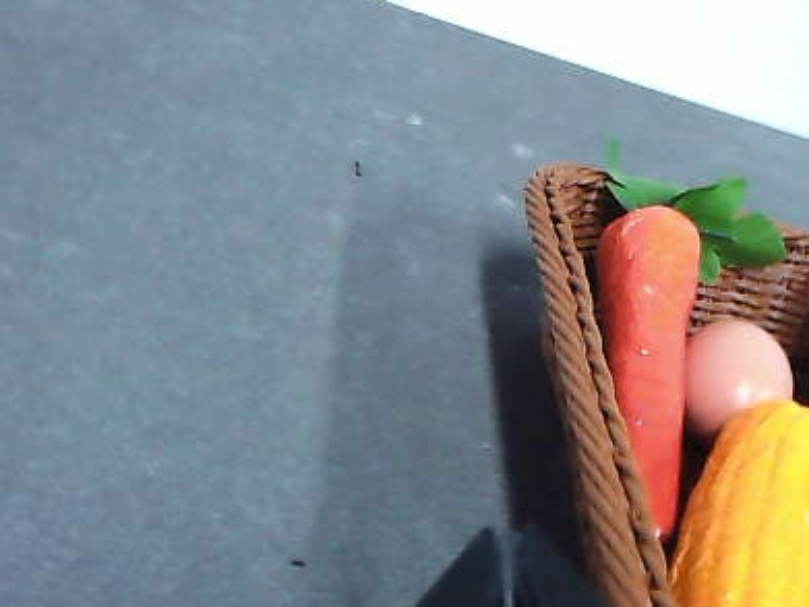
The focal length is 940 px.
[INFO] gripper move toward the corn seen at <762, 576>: 2.5 inches right / 2.9 inches down / 3.9 inches forward
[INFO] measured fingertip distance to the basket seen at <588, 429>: 5.2 inches
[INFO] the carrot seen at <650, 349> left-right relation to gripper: right
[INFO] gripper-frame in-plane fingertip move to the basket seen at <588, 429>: 0.8 inches right / 1.7 inches down
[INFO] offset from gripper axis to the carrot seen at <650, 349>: 1.9 inches right / 2.0 inches down
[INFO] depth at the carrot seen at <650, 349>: 13.0 inches
